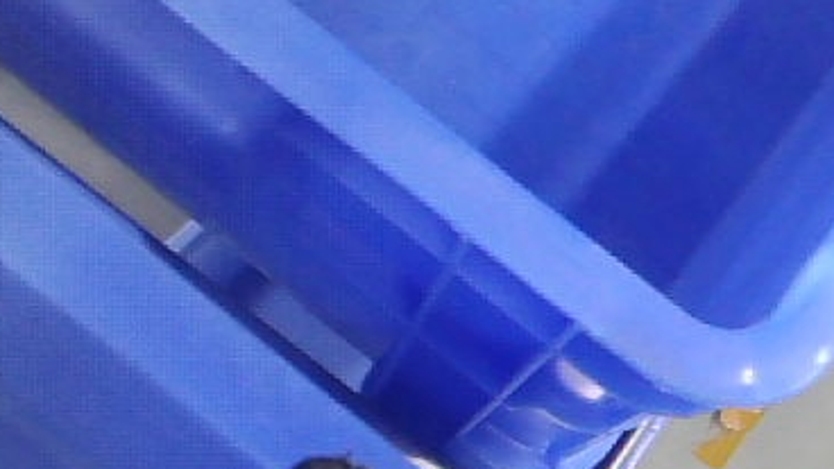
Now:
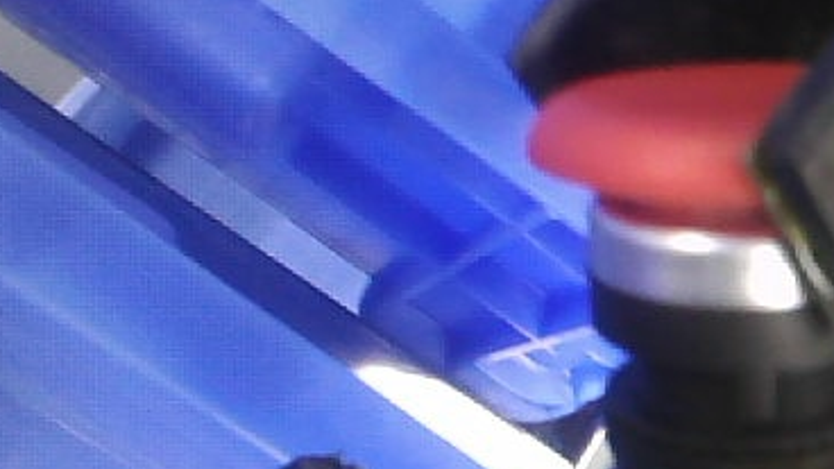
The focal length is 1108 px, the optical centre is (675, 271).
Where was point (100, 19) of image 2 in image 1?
[111, 78]
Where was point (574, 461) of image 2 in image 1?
out of view
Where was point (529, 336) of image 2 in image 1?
[489, 394]
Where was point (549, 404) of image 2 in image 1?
out of view
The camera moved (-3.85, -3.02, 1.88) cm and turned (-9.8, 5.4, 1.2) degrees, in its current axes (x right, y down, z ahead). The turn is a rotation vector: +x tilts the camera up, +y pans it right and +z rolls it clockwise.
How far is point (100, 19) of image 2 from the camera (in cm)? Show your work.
Same point in image 1: (111, 78)
Lens distortion: small
Corrected for the turn = (111, 78) rotated by (9.8, -5.4, -1.2) degrees = (-65, -128)
Shift in x = -65 - 100 = -165 px
Pixels from centre = -65 - 675 = -740 px
Depth = (focal length * move right - pixels from centre * move ahead) / shift = (1108 * (-3.85) - (-740) * 1.88) / (-165) = (-4265.8 - (-1391.2)) / (-165) = -2874.6 / (-165) = 17.4 cm
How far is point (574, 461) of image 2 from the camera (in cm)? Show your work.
Same point in image 1: out of view, so can't triangulate
Depth ≈ 32.3 cm
